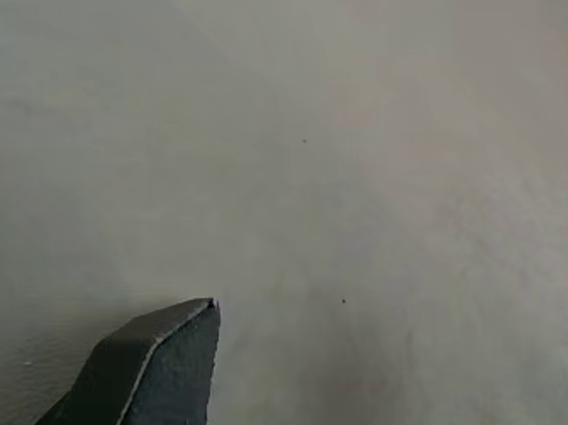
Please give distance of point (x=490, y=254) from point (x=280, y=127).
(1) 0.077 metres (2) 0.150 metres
(1) 0.077 metres
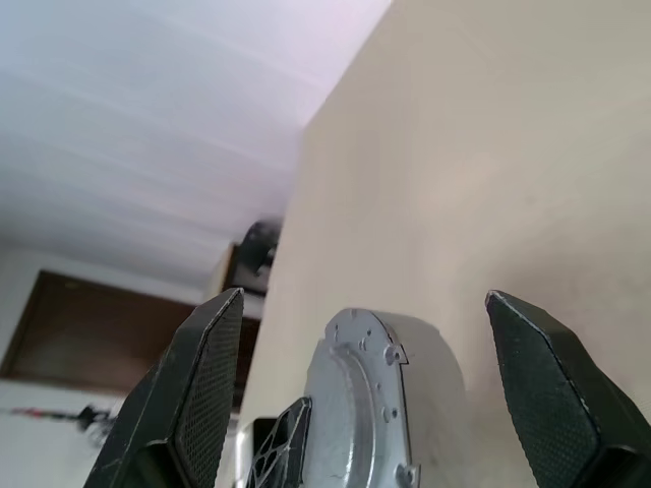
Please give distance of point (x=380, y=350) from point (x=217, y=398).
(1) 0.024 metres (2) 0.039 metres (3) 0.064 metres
(3) 0.064 metres
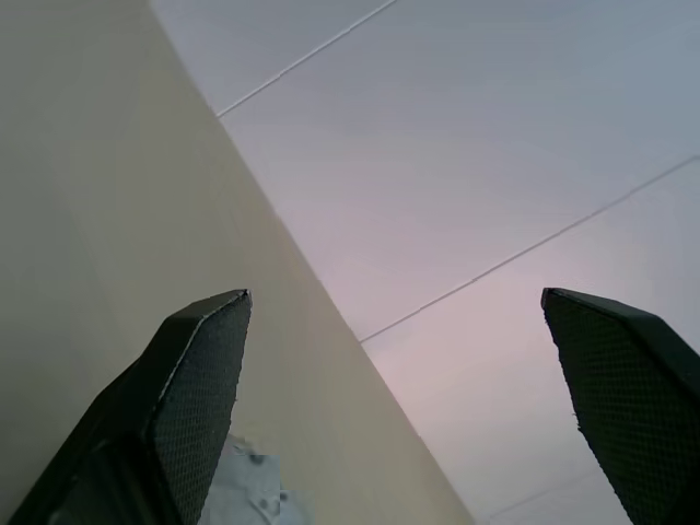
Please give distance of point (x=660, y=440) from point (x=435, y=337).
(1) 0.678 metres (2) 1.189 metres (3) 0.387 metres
(1) 0.678 metres
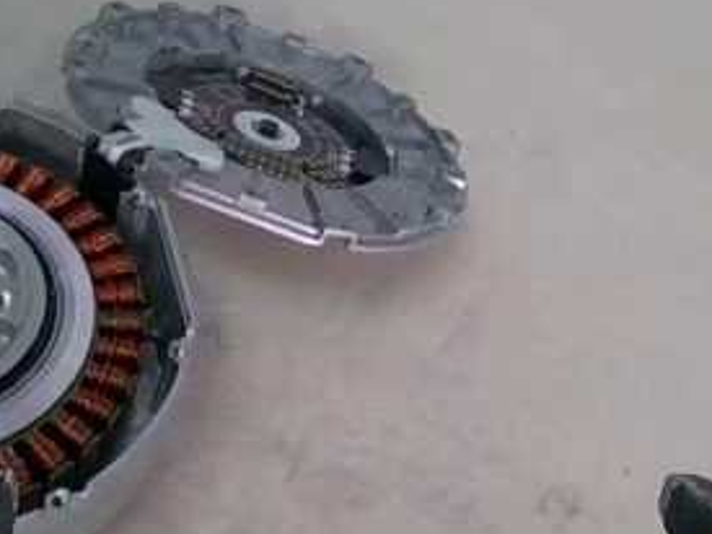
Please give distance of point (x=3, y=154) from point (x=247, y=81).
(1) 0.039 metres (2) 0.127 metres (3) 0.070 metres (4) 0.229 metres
(3) 0.070 metres
